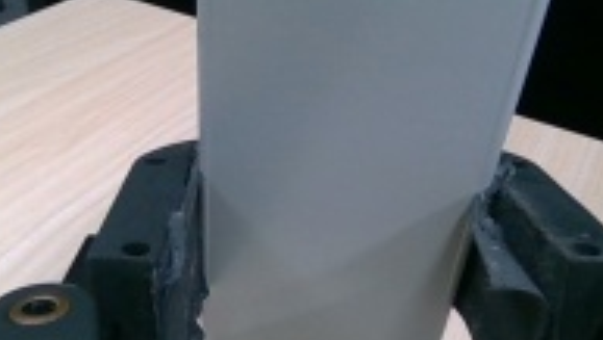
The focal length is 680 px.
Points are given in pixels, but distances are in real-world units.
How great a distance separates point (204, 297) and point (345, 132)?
3.6 centimetres

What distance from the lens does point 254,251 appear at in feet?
0.323

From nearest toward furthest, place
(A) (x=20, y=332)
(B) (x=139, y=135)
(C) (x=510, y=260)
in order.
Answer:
(A) (x=20, y=332) < (C) (x=510, y=260) < (B) (x=139, y=135)

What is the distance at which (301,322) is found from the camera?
0.358ft

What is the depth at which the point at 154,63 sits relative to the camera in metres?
0.555

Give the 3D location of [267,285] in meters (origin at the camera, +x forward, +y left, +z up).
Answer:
(0.103, 0.005, -0.017)

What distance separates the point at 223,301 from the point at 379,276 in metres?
0.025

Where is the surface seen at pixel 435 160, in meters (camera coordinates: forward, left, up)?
(0.090, -0.017, 0.001)

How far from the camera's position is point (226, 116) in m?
0.087

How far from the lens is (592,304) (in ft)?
0.246

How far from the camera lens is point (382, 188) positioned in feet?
0.302

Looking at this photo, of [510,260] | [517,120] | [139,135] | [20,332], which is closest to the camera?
[20,332]

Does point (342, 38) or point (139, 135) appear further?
point (139, 135)

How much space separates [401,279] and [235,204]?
27 mm

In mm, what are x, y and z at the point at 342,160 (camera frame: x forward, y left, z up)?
(90, -5, 1)

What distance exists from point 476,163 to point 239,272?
38 mm

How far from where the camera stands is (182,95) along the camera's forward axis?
51.4 cm

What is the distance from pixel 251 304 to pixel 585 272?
51mm

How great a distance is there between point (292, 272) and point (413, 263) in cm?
1.8

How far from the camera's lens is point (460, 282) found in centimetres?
10.2

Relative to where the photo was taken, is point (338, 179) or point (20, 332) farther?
point (338, 179)

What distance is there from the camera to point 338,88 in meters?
0.084

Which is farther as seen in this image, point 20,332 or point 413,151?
point 413,151
